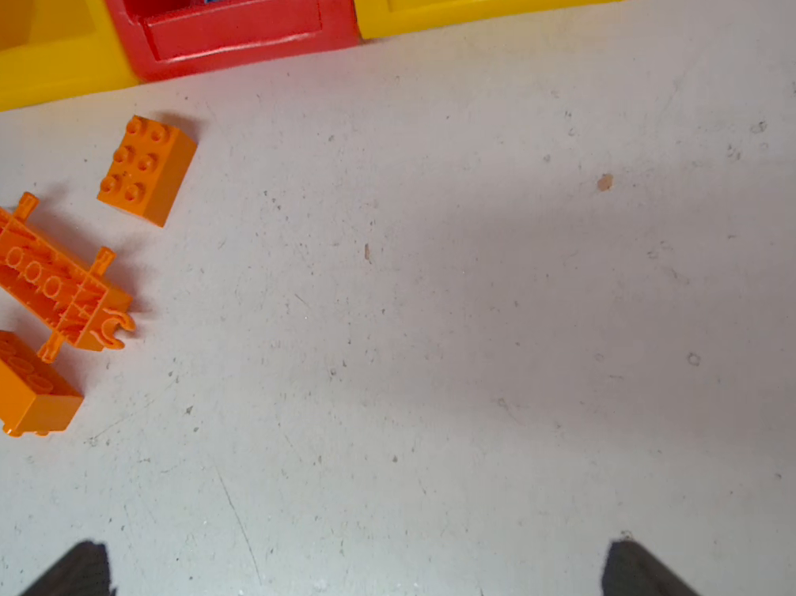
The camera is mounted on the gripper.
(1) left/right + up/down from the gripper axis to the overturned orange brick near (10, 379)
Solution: 16 centimeters to the left and 7 centimeters down
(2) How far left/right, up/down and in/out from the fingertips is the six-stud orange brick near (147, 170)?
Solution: 10 centimeters to the left / 1 centimeter up / 21 centimeters forward
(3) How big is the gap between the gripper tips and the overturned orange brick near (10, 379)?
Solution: 23 centimeters
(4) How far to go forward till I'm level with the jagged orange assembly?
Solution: 18 centimeters
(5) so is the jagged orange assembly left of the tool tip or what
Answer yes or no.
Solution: yes
